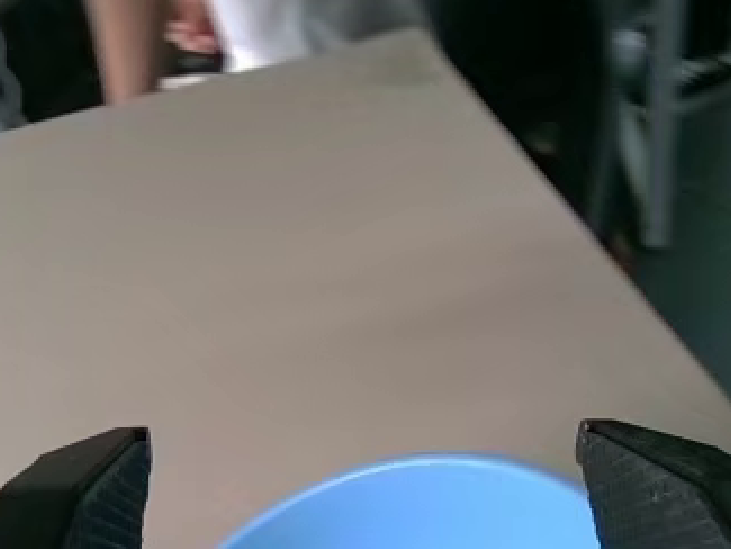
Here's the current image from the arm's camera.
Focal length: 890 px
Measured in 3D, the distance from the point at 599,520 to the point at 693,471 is 2 centimetres.
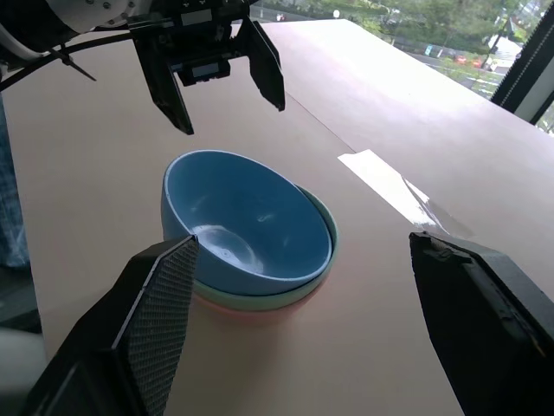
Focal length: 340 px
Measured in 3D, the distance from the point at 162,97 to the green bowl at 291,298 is 16 centimetres.
